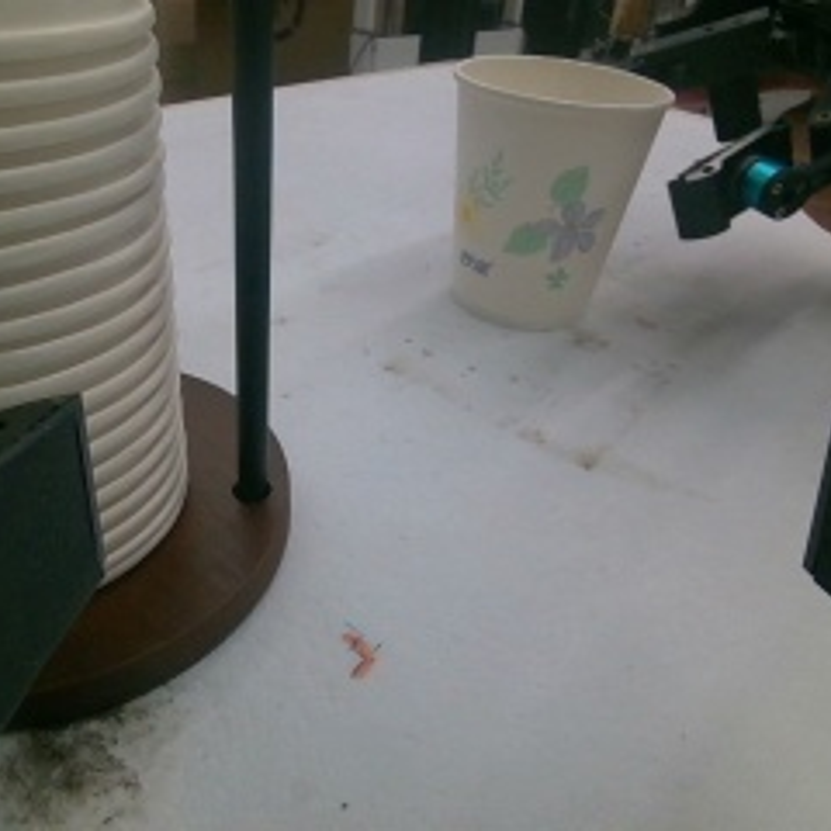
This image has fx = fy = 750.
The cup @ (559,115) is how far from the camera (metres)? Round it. ~0.22 metres
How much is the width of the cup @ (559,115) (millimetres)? ~55 millimetres
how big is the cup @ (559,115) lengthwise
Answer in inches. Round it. ~4 inches
